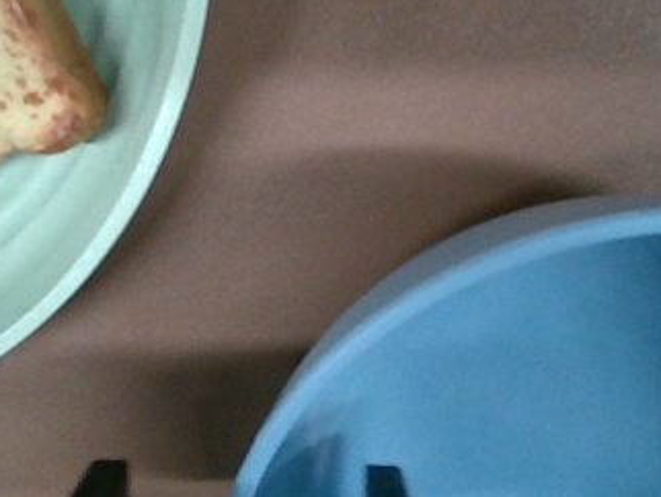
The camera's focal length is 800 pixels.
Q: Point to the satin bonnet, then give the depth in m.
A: There isn't a satin bonnet in this view.
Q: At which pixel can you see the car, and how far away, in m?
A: No car in view, so I can't say.
Q: Find a blue bowl and give the pixel.
A: 616,450
